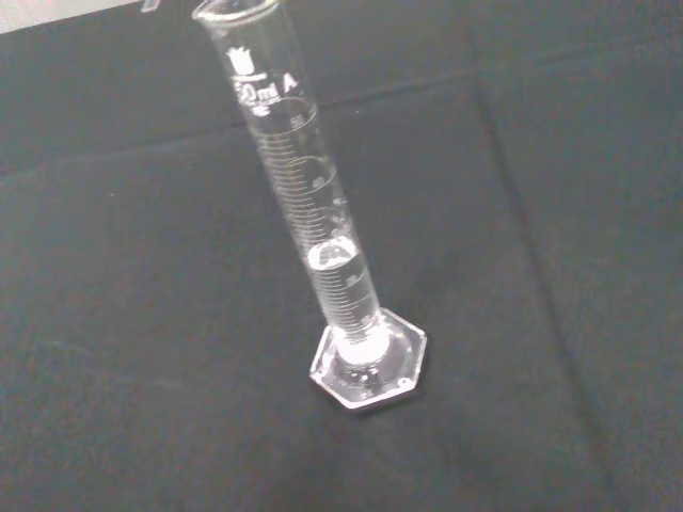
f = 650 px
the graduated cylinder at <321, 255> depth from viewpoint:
11 in.
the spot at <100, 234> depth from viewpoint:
19 in.
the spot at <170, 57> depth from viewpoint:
26 in.
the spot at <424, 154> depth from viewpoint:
18 in.
